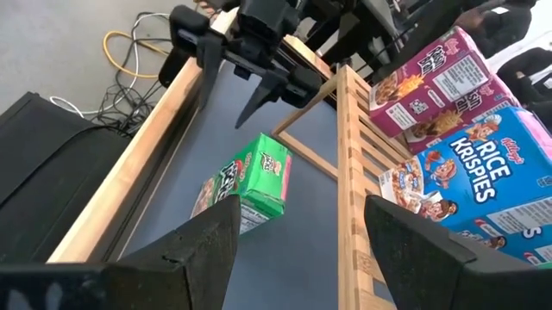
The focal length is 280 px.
How much do the fingers need to go left or right to get in line with the blue cereal box at (478,177) in meters?

right 0.133 m

How much do the fingers need to go left or right to get in line with the pink Raisin Bran box at (445,71) in meters?

right 0.156 m

Question for the scene: gripper goes 0.3 m ahead in its facing direction — is the pink Raisin Bran box at (445,71) still beyond it? Write 1 for yes and 0 for no.

0

